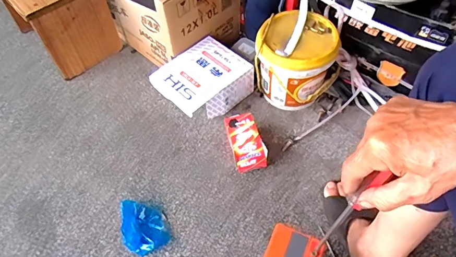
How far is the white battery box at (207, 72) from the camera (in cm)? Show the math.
Edge pixels: (174, 104), (238, 54)
Actual size ≈ 19.3 cm
Size in the image = √((238 - 174)² + (104 - 54)²) = 81 px
Focal length ≈ 360 px
Depth = focal length · actual size / size in the image = 360 · 19.3 / 81 = 85.8 cm
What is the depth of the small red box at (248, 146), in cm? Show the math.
Edge pixels: (238, 114), (254, 169)
Actual size ≈ 12.3 cm
Size in the image = √((254 - 238)² + (169 - 114)²) = 57 px
Depth = focal length · actual size / size in the image = 360 · 12.3 / 57 = 77.7 cm
